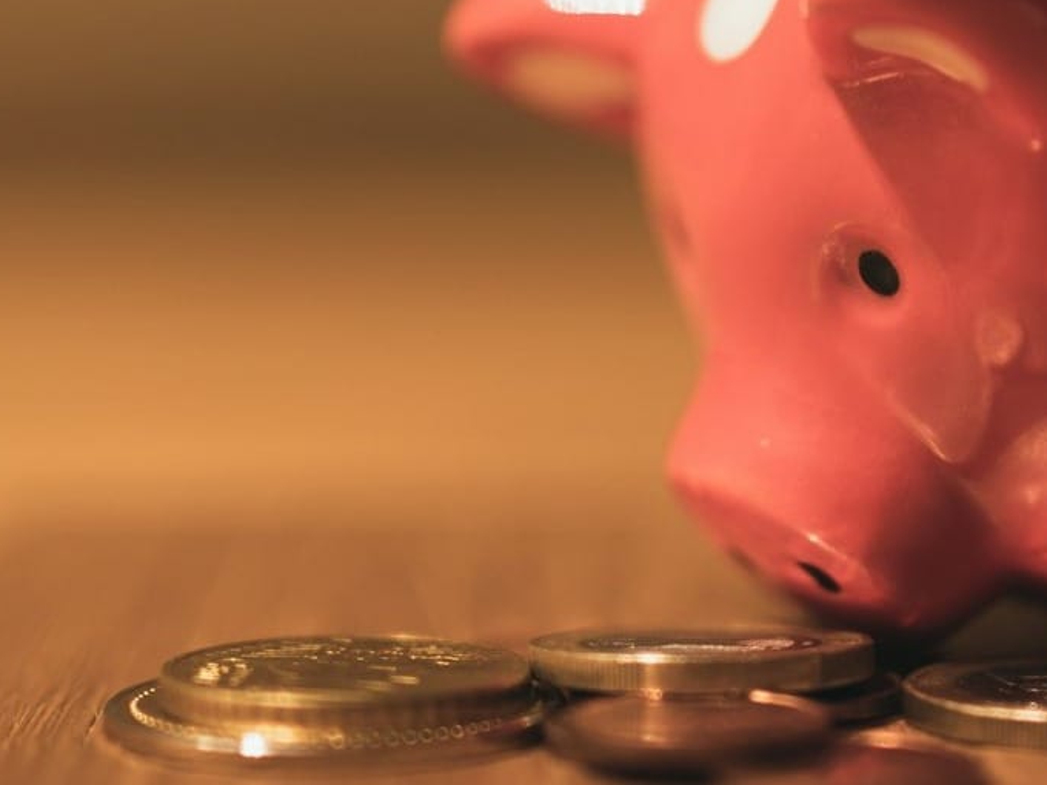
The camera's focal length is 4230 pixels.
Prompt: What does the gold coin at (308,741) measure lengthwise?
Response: Approx. 2.5 cm

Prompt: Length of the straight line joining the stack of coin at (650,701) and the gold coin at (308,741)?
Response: Approx. 2.1 cm

